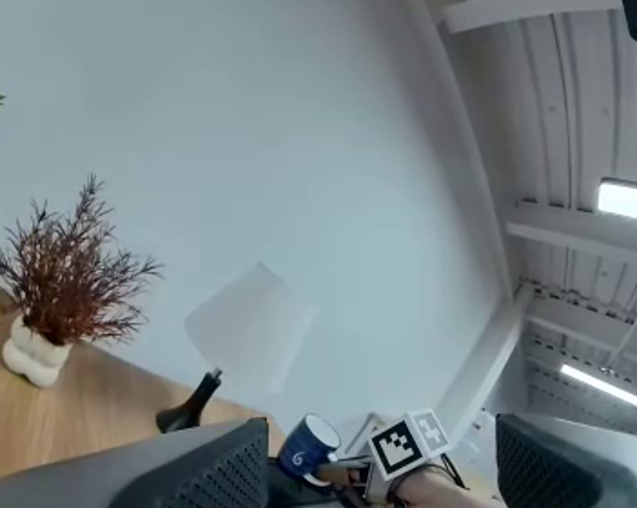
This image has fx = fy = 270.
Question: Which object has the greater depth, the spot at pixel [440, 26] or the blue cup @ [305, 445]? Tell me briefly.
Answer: The spot at pixel [440, 26] is further away.

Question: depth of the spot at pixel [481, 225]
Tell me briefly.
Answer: Depth: 195 cm.

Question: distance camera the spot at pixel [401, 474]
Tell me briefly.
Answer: The camera is 26 cm from the spot at pixel [401, 474].

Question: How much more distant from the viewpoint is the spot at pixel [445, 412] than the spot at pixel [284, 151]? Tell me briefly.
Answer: Something like 93 cm.

